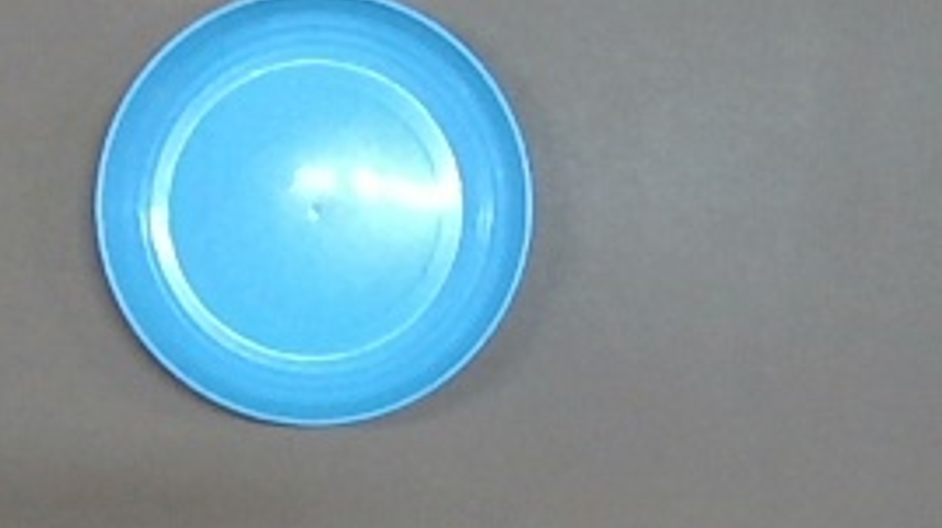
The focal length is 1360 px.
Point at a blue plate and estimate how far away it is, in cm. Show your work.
Pixel: (316, 173)
Opposite edges: (161, 52), (468, 359)
Span in pixels = √((468 - 161)² + (359 - 52)²) = 434 px
Real span ≈ 19.8 cm
Distance from the camera = focal length × real span / span in pixels = 1360 × 19.8 / 434 = 62.0 cm
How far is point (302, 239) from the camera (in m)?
0.638
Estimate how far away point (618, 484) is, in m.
0.649
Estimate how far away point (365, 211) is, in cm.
63.6
